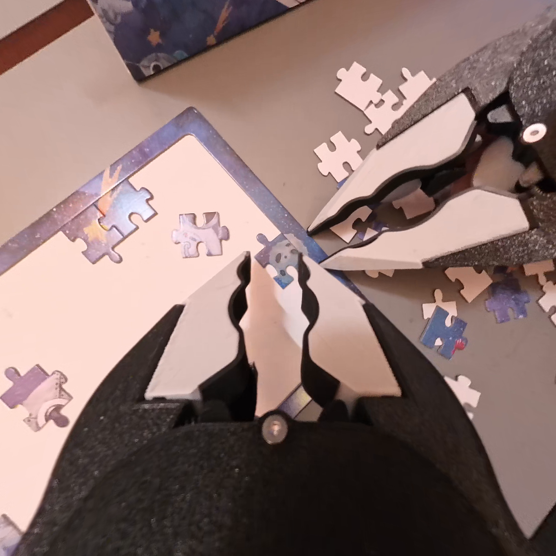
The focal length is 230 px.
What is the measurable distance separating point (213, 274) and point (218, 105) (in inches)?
4.94

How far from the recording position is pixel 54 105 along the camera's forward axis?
0.161 metres

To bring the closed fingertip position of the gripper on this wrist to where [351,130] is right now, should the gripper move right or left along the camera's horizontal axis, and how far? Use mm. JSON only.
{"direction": "right", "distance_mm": 58}

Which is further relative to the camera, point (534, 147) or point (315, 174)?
point (315, 174)

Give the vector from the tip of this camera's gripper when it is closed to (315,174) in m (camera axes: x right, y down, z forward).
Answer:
(0.028, -0.064, 0.024)

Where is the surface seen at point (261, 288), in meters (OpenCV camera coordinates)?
(-0.012, 0.008, 0.167)

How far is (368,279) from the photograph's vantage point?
0.574 feet

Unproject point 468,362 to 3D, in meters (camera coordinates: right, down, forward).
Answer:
(0.145, 0.064, 0.178)

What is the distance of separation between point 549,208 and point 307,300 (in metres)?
0.101

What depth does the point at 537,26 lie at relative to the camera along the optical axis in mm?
90

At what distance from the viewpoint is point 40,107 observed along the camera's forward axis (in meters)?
0.160

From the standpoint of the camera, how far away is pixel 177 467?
46 millimetres

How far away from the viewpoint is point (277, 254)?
0.169 m

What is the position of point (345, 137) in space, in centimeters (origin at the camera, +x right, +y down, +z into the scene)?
(5.2, -10.9, 18.1)

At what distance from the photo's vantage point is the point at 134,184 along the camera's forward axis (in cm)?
16.3

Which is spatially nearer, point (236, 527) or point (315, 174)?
point (236, 527)

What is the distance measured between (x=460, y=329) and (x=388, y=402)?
0.522 feet

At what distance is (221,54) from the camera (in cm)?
17.6

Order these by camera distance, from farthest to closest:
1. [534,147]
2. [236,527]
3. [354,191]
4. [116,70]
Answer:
[116,70] > [354,191] > [534,147] > [236,527]

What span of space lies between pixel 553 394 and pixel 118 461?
0.943 ft

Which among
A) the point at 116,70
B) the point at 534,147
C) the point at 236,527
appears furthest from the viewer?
the point at 116,70

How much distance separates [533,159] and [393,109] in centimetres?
12.9

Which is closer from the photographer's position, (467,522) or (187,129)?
(467,522)

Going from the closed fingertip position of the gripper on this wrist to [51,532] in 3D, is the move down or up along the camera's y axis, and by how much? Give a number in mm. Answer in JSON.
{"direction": "down", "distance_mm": 59}

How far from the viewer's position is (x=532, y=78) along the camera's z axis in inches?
3.56

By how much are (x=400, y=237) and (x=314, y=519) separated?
0.121 metres

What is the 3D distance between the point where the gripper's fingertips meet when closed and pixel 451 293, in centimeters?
14.0
